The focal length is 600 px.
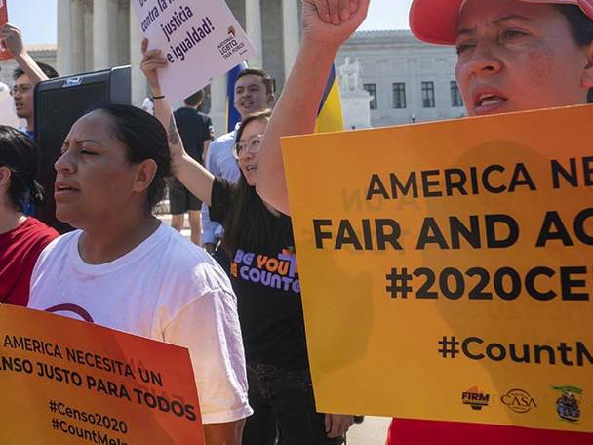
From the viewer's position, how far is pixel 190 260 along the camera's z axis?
70.2 inches

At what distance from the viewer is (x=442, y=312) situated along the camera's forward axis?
3.48 feet

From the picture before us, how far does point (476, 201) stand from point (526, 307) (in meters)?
0.19

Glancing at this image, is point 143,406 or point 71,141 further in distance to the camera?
point 71,141

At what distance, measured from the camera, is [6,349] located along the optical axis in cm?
167

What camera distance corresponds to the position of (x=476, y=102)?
1.27m

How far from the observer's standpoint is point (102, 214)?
6.32 feet

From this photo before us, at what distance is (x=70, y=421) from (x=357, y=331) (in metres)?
0.90

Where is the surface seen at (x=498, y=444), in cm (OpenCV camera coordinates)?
(36, 40, 111)

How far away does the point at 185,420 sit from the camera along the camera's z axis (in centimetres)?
139

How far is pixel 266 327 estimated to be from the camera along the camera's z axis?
279cm

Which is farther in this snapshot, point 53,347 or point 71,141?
point 71,141

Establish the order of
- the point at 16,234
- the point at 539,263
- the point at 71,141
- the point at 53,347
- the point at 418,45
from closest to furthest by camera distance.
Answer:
the point at 539,263, the point at 53,347, the point at 71,141, the point at 16,234, the point at 418,45

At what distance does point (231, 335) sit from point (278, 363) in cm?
100

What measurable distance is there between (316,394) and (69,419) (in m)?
0.79

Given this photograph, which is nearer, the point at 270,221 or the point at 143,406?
the point at 143,406

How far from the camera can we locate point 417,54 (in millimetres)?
51192

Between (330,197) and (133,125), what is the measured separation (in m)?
1.15

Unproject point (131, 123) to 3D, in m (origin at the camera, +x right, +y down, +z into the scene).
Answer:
(-0.57, -0.34, 2.05)

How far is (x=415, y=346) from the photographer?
1.08 m

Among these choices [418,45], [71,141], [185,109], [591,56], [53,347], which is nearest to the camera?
[591,56]

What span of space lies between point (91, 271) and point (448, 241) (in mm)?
1170

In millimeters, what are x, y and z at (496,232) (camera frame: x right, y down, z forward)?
(341, 16, 1031)
